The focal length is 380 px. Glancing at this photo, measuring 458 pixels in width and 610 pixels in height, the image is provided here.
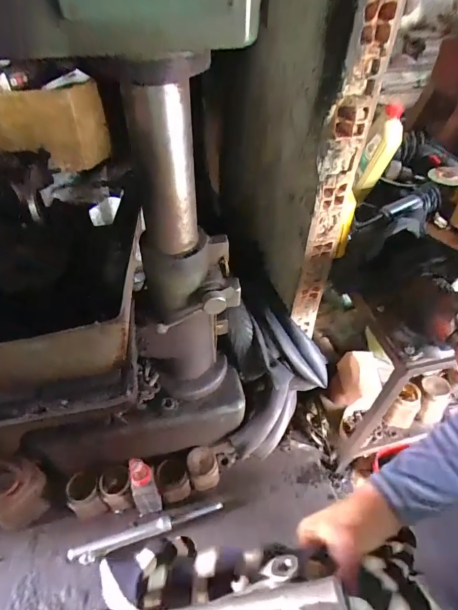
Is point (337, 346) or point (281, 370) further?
point (337, 346)

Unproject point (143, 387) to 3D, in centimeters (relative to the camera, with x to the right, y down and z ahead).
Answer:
(-24.6, 23.7, 108.0)

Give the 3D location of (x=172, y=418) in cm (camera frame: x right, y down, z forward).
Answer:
(-16.2, 32.5, 107.9)

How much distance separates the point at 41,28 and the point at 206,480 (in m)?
1.194

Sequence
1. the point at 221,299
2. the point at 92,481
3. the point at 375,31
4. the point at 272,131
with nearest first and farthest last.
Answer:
1. the point at 375,31
2. the point at 221,299
3. the point at 272,131
4. the point at 92,481

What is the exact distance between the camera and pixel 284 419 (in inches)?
49.42

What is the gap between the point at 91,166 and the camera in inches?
50.84

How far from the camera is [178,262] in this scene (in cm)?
82.3

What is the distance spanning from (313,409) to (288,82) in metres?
1.132

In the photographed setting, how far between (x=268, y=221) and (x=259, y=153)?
23.6 cm

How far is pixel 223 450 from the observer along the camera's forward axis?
1270 mm

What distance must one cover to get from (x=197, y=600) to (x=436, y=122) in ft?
4.448

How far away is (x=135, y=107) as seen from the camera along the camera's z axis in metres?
0.612

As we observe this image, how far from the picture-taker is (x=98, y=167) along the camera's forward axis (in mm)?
1228

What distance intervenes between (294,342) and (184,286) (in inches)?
18.88

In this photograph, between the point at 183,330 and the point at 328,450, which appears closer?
the point at 183,330

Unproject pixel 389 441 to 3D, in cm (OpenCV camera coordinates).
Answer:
(54.5, 46.5, 129.2)

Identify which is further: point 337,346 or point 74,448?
point 337,346

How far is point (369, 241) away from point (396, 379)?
1.160ft

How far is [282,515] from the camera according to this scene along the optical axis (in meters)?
1.220

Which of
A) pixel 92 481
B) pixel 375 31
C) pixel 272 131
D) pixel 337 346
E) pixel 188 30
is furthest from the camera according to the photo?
pixel 337 346

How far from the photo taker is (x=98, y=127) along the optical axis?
121.1cm

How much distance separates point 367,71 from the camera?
0.679 m
